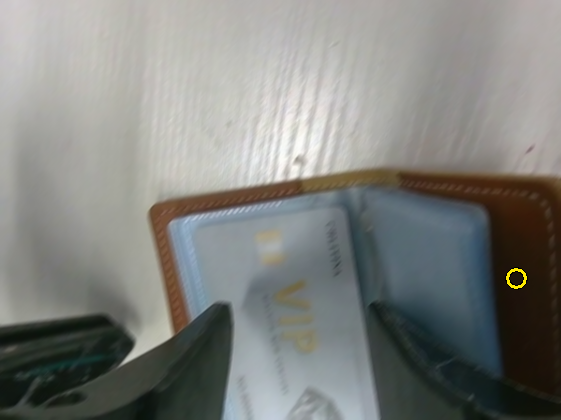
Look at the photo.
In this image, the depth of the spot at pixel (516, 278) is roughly 4.3 in.
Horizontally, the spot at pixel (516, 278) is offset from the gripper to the right.
